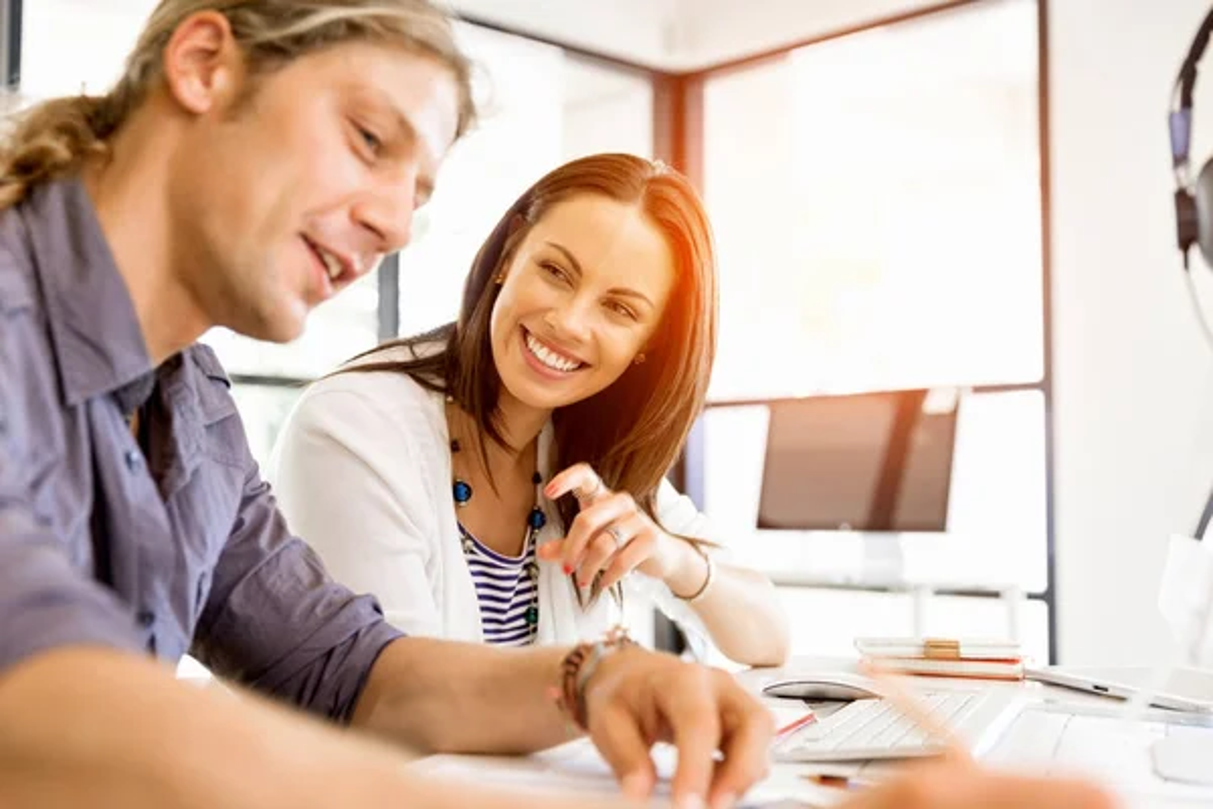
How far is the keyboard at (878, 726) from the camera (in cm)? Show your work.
Opposite edges: (778, 743), (971, 725)
Physical size across the line of sight ≈ 15.0 cm
Size in the image = sqrt((971 - 778)^2 + (743 - 725)^2) = 194 px
Focal length ≈ 1200 px
Depth = focal length * physical size / size in the image = 1200 * 15.0 / 194 = 92.8 cm
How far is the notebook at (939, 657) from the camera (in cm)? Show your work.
Opposite edges: (858, 653), (1024, 662)
Physical size across the line of sight ≈ 20.5 cm
Size in the image = sqrt((1024 - 858)^2 + (662 - 653)^2) = 166 px
Depth = focal length * physical size / size in the image = 1200 * 20.5 / 166 = 148.2 cm
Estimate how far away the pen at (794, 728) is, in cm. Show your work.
Opposite edges: (776, 734), (815, 715)
Physical size across the line of sight ≈ 3.6 cm
Size in the image = sqrt((815 - 776)^2 + (734 - 715)^2) = 43 px
Depth = focal length * physical size / size in the image = 1200 * 3.6 / 43 = 100.5 cm
